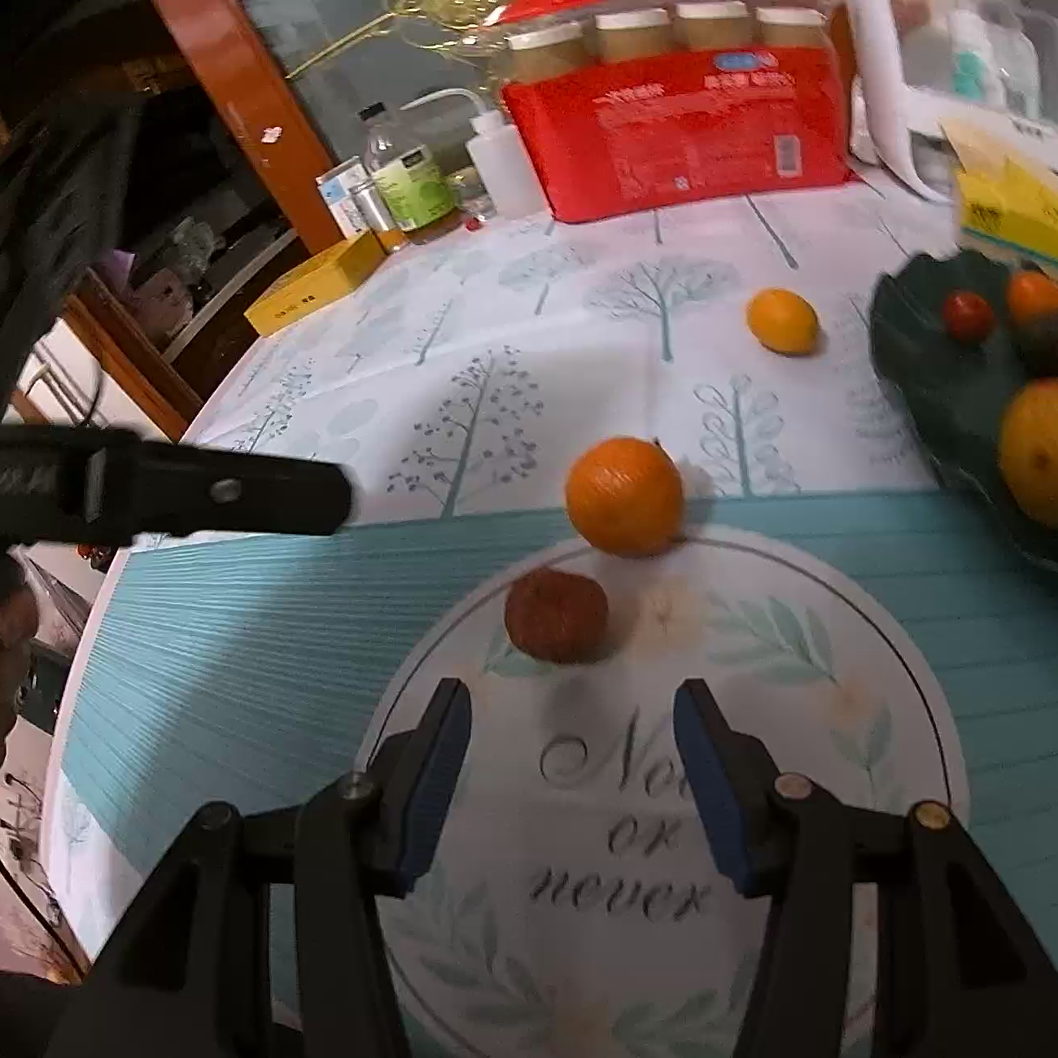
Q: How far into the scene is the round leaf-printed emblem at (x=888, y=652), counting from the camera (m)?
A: Around 0.129 m.
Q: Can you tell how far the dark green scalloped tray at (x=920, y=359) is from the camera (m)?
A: Around 0.166 m.
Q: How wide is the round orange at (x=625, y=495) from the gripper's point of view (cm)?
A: Approximately 3.9 cm.
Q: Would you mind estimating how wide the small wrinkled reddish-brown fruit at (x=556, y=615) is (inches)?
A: roughly 1.3 in
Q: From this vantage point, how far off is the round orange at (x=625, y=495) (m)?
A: Roughly 0.150 m from the viewpoint.
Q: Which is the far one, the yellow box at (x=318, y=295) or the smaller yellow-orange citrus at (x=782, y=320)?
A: The yellow box is the more distant one.
